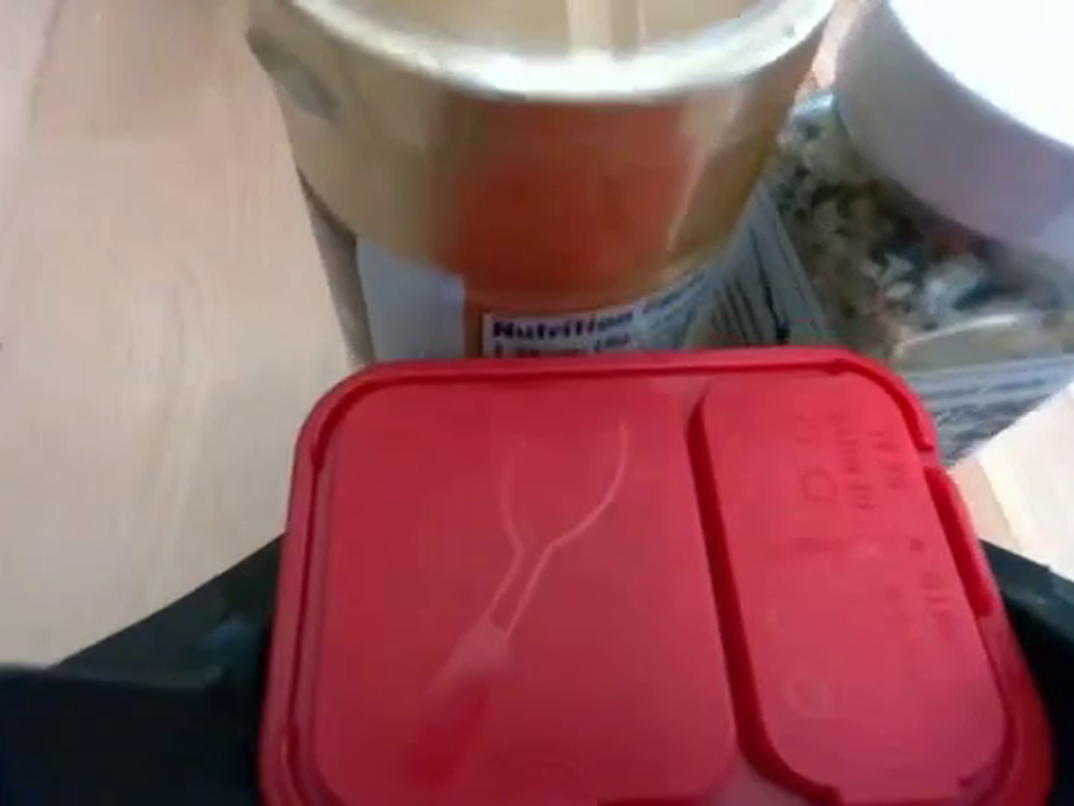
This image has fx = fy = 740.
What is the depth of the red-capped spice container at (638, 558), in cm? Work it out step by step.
True span ≈ 6.4 cm
Opposite edges: (280, 576), (992, 576)
Span in the image = 992 − 280 = 712 px
Distance = focal length × true span / span in the image = 740 × 6.4 / 712 = 6.7 cm
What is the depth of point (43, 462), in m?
0.156
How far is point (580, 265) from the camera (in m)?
0.070
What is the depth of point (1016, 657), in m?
0.064
